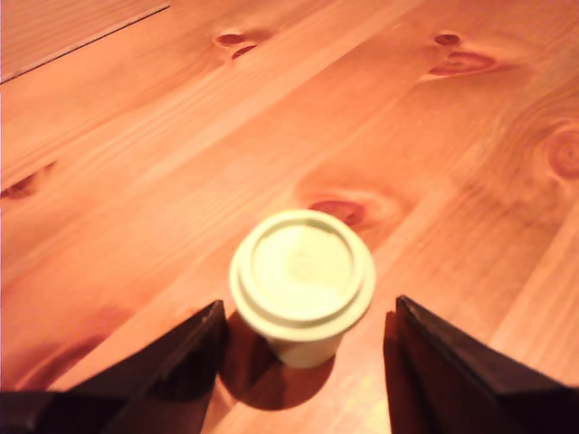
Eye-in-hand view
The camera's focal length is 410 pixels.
How far off is pixel x=268, y=336 from whoever took this picture?
[A] 97 millimetres [B] 55 millimetres
A

Of pixel x=222, y=363 and pixel x=532, y=399, which sits deeper in the scene?
[A] pixel x=222, y=363 [B] pixel x=532, y=399
A

In terms of depth, which comes first from the camera: pixel x=136, y=344 or pixel x=3, y=185?
[A] pixel x=3, y=185 [B] pixel x=136, y=344
B

i need the depth for pixel x=43, y=147
[A] 193 millimetres [B] 114 millimetres [C] 68 millimetres
A

